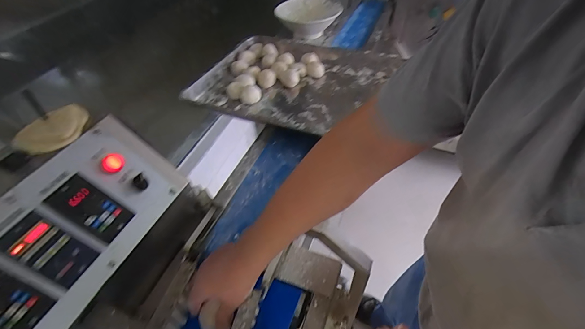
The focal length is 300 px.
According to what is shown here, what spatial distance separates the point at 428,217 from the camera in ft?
4.464

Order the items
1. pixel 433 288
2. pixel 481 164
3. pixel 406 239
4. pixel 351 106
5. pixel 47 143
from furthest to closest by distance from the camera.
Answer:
pixel 406 239 → pixel 351 106 → pixel 47 143 → pixel 433 288 → pixel 481 164

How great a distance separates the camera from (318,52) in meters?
0.903

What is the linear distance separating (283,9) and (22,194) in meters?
0.920

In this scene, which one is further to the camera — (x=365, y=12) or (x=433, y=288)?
(x=365, y=12)

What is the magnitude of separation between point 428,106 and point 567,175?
0.128 m

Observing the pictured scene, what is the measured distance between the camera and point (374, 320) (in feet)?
3.811

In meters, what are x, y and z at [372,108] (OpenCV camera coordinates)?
(0.091, -0.064, 0.337)

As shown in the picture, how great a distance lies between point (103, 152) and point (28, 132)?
103 mm

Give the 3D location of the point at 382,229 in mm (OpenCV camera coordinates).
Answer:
(410, 296, 1346)

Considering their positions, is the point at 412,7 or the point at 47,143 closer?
the point at 47,143

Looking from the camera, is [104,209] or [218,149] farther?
[218,149]

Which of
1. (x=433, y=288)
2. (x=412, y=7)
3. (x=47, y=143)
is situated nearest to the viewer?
(x=433, y=288)

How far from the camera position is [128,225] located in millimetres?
451

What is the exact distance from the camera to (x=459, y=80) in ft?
0.868

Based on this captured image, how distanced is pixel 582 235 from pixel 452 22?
201 mm

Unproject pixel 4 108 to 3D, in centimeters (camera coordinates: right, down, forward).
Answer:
(-89.0, -17.4, 91.8)

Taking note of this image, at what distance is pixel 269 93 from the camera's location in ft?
2.685

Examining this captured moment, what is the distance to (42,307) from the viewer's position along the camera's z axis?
0.369m

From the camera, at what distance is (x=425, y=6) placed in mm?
1178

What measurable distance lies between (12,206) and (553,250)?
56.1 cm

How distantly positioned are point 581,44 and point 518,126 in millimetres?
61

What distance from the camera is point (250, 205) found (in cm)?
57.7
